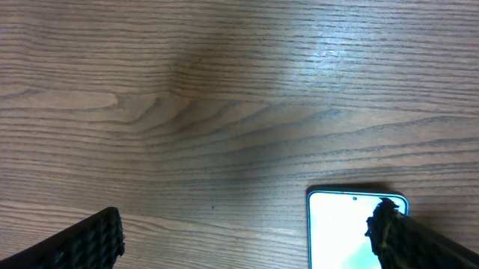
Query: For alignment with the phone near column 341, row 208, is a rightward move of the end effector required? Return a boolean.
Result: True
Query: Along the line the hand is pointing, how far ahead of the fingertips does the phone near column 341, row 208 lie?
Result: 90 mm more.
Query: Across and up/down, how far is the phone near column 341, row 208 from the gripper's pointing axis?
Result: Shift 88 mm to the right and 77 mm down.
